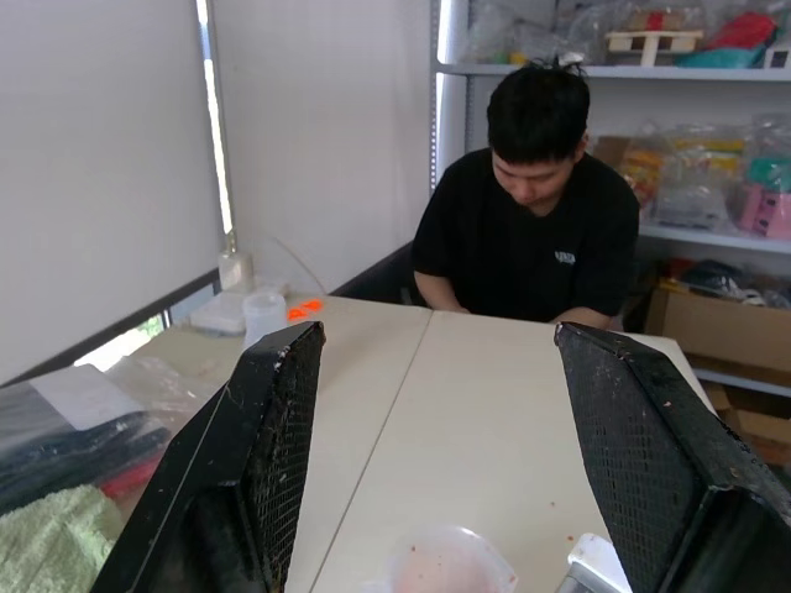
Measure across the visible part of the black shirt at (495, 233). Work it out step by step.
Real size ≈ 46.3 cm
Edges: (417, 230), (636, 241)
Apparent size = √((636 − 417)² + (241 − 230)²) = 219 px
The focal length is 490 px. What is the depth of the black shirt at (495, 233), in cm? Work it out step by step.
Distance = focal length × real size / apparent size = 490 × 46.3 / 219 = 103.6 cm
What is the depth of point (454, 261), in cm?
111.1
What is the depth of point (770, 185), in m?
1.482
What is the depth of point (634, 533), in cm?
7.3
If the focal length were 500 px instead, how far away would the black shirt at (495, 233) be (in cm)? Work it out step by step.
Distance = focal length × real size / apparent size = 500 × 46.3 / 219 = 105.7 cm
